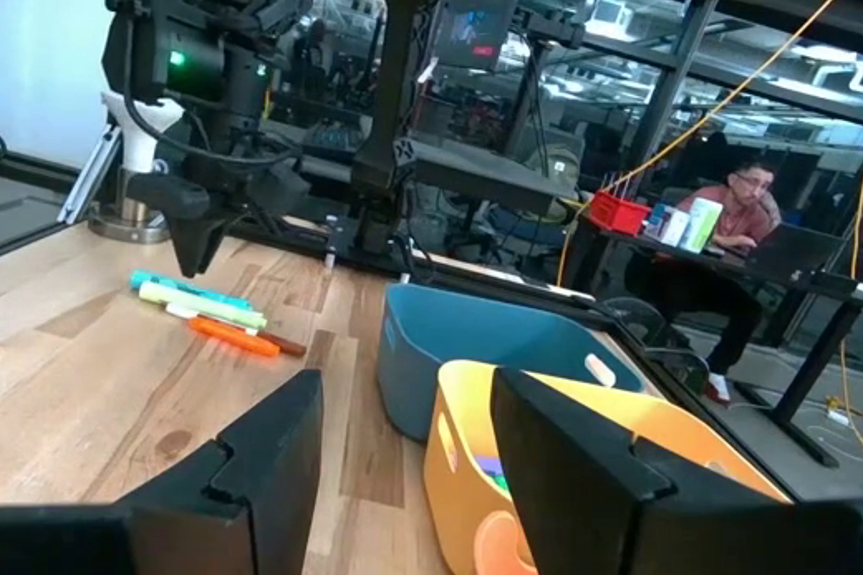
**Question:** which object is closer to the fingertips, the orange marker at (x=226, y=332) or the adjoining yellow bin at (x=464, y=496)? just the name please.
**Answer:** adjoining yellow bin

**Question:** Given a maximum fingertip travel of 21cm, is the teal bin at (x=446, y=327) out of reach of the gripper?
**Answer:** Yes

